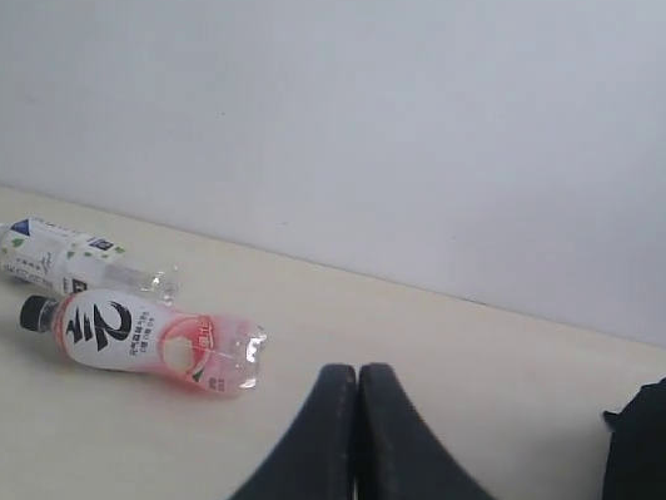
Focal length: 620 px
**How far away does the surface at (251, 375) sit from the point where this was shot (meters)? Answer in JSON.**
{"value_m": 0.537}

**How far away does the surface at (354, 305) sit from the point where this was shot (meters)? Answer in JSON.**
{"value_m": 0.717}

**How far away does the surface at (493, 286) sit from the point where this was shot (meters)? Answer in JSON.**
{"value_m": 0.757}

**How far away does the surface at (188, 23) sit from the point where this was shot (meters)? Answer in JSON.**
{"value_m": 0.665}

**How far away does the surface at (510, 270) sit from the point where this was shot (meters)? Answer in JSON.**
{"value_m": 0.741}

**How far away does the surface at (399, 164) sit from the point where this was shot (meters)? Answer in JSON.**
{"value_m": 0.699}

